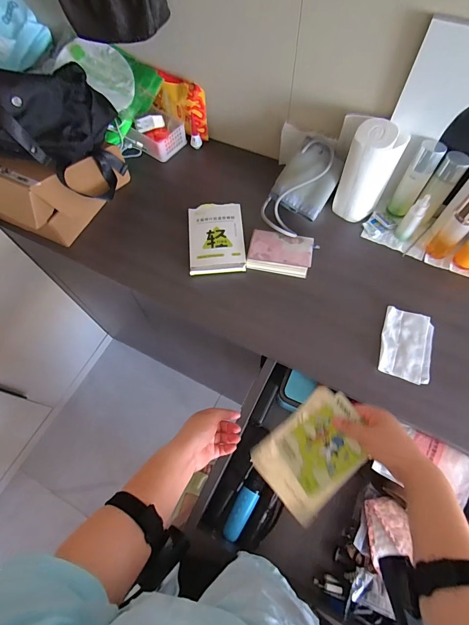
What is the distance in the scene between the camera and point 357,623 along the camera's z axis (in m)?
0.517

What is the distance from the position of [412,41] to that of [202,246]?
1.624 ft

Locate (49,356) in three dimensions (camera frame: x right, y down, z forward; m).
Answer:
(-0.639, 0.151, 1.133)

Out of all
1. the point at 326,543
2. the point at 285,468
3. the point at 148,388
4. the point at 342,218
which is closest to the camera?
the point at 285,468

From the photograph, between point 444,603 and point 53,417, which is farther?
point 53,417

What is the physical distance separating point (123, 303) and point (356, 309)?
2.659 feet

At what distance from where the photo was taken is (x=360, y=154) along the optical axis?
0.621 metres

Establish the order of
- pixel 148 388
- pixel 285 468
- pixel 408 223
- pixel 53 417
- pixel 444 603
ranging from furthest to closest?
pixel 148 388 > pixel 53 417 > pixel 408 223 > pixel 285 468 > pixel 444 603

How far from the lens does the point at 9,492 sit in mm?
1219

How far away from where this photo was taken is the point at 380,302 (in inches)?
26.03

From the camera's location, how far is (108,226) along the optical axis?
0.841 meters

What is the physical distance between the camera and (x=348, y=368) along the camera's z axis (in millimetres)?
646

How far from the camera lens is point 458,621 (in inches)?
11.81

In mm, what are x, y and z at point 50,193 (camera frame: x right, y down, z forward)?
(-367, -236, 654)

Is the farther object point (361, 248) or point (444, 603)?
point (361, 248)

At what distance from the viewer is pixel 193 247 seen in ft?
2.351

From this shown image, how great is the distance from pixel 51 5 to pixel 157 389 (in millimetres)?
1327

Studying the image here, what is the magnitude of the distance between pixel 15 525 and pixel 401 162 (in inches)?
66.73

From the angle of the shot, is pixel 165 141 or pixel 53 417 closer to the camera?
pixel 165 141

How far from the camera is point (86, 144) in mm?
652

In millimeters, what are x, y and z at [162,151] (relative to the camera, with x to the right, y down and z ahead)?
(-183, -411, 836)

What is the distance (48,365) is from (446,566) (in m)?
1.191

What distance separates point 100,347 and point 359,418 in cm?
116.7
